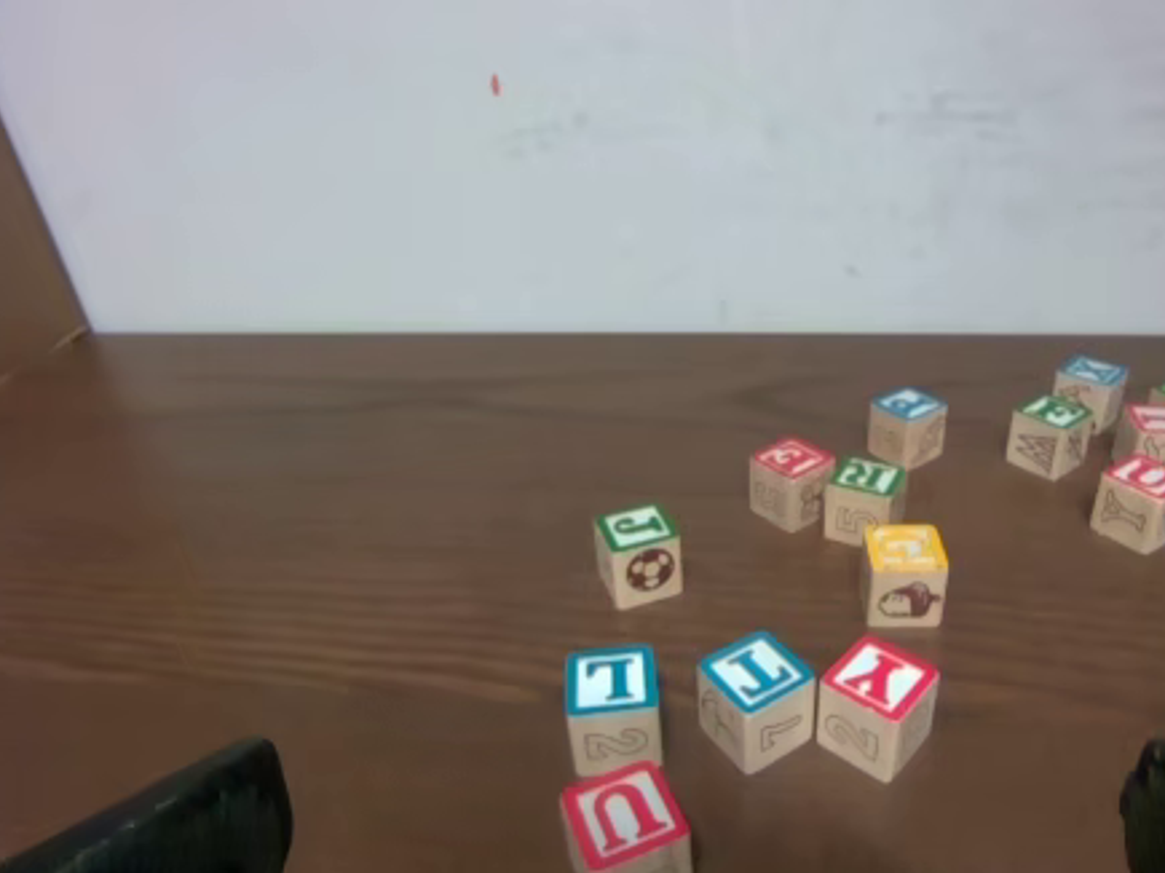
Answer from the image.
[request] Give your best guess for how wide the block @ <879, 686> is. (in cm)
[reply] 4.0 centimeters
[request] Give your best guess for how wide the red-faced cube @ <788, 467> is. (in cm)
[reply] 3.5 centimeters
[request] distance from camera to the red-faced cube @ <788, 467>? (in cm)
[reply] 40.4 centimeters
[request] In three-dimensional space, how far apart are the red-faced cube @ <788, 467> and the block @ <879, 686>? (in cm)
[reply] 14.0 centimeters
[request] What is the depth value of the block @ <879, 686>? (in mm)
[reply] 287 millimeters
